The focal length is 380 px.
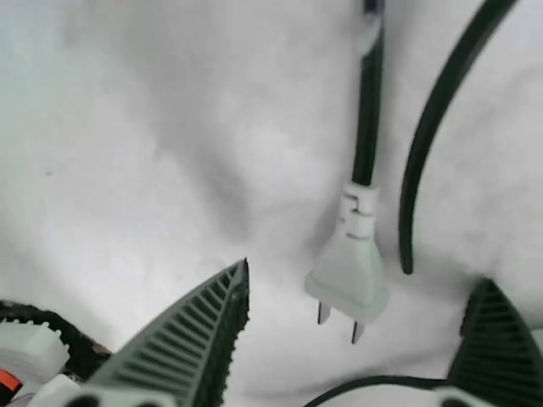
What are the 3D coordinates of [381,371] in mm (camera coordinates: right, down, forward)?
(40, 61, 141)

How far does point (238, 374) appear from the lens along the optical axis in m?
0.184

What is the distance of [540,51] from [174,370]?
0.316ft

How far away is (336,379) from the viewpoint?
155mm

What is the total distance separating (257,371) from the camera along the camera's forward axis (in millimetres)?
175

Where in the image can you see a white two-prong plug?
[348, 273]

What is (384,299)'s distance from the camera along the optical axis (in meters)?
0.113

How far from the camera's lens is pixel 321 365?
0.152m

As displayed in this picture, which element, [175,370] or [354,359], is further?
[354,359]

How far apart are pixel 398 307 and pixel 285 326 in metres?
0.046

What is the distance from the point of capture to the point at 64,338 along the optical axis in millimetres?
232

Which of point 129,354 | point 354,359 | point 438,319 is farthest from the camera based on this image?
point 354,359

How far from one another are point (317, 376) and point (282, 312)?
1.56 inches

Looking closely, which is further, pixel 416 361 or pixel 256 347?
pixel 256 347

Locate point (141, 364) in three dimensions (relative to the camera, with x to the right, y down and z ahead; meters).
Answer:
(-0.029, 0.035, 0.086)

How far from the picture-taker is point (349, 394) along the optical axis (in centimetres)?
15.6

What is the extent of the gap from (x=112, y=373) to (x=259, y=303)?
66 millimetres

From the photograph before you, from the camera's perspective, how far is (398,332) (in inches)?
4.89
